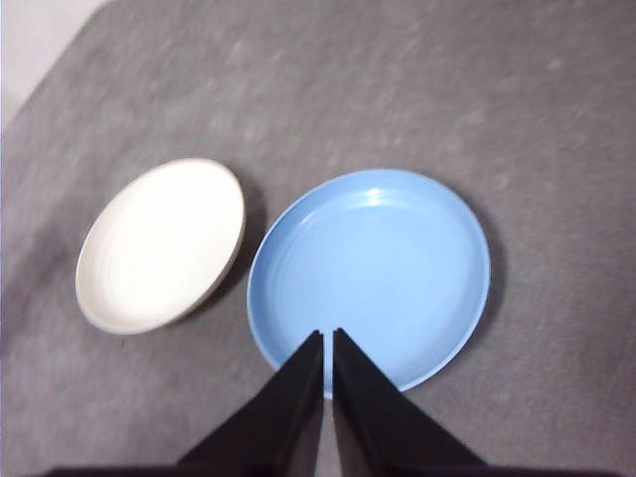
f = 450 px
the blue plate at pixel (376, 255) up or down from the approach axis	Down.
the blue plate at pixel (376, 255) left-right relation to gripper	Right.
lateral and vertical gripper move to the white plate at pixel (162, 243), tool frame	0.176 m left, then 0.110 m down.
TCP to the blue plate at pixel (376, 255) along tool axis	0.250 m.
